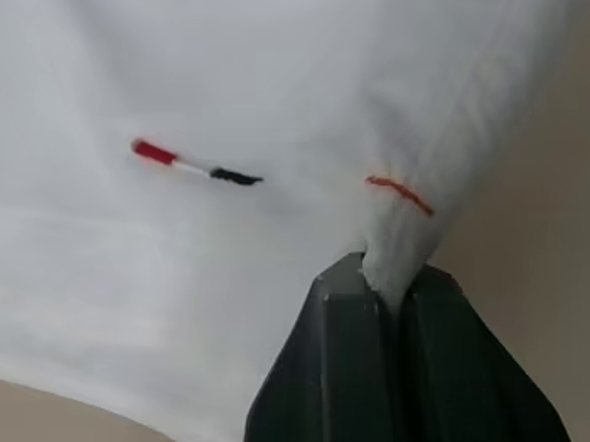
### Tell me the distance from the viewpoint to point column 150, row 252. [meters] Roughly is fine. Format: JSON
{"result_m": 0.14}

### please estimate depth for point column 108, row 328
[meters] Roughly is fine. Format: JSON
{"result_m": 0.14}

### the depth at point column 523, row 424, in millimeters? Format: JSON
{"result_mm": 65}

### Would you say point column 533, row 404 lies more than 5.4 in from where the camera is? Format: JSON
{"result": false}

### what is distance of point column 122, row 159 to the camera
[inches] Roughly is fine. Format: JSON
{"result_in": 6}

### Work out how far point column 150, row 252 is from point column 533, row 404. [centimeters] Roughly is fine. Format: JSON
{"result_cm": 9}

